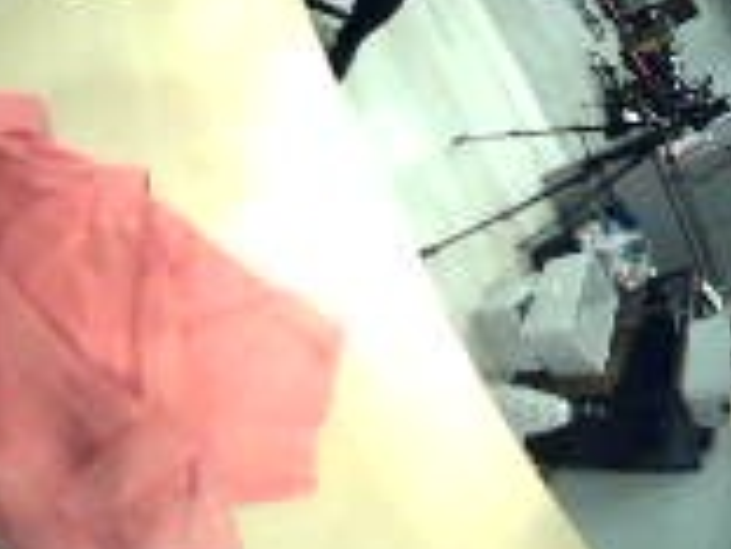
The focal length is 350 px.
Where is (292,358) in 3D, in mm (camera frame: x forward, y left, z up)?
(287, 57, -66)

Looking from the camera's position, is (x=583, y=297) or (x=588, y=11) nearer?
(x=583, y=297)

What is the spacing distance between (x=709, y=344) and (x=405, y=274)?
1122 millimetres

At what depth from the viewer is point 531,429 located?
3.439ft

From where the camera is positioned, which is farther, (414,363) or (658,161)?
(658,161)

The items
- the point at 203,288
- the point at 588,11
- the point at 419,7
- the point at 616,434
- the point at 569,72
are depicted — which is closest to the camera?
the point at 203,288

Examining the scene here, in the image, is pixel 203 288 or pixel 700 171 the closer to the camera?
pixel 203 288

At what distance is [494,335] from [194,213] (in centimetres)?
125.1

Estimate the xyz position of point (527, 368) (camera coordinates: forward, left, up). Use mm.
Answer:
(1272, -589, -385)

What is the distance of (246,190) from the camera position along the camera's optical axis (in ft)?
0.985

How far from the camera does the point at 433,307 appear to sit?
15.02 inches

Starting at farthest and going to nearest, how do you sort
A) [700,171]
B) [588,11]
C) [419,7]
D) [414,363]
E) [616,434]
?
1. [588,11]
2. [419,7]
3. [700,171]
4. [616,434]
5. [414,363]

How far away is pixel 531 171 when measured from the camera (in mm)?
1823

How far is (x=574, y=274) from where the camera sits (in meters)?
1.183

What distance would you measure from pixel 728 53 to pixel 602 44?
256.1 centimetres

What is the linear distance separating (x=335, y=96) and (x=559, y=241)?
1514mm

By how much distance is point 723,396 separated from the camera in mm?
659

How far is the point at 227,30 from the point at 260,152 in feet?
0.454

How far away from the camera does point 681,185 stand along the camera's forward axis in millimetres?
1233

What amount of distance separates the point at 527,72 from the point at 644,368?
2.147m

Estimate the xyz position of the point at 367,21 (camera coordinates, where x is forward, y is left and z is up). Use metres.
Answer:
(0.943, 0.036, 0.789)

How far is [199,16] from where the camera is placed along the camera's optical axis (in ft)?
0.934

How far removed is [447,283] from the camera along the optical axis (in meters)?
1.361
